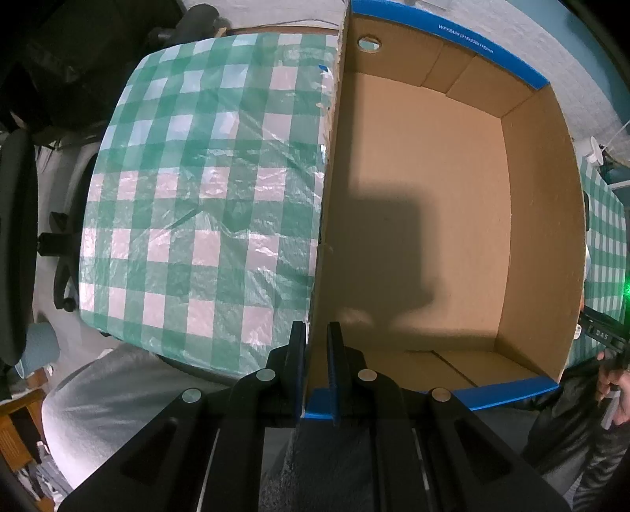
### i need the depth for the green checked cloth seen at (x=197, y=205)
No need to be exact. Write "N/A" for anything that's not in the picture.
Looks like 23 centimetres.

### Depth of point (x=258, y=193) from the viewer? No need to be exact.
It's 23 centimetres away.

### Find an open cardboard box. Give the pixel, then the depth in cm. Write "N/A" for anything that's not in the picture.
(x=425, y=221), 22 centimetres

